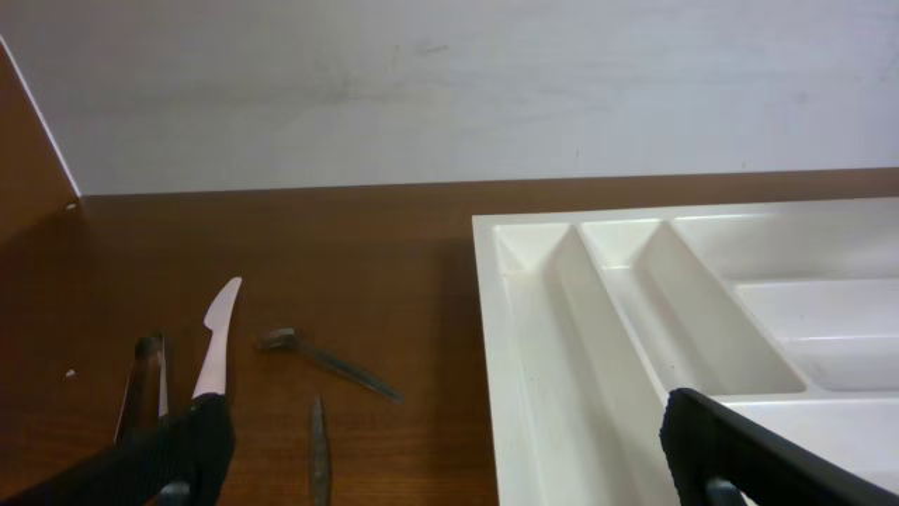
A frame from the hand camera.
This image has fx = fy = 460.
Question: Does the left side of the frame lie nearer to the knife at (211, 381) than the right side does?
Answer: yes

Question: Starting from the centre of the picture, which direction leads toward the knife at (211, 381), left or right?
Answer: left

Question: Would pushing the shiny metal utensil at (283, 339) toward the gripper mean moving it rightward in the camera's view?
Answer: yes

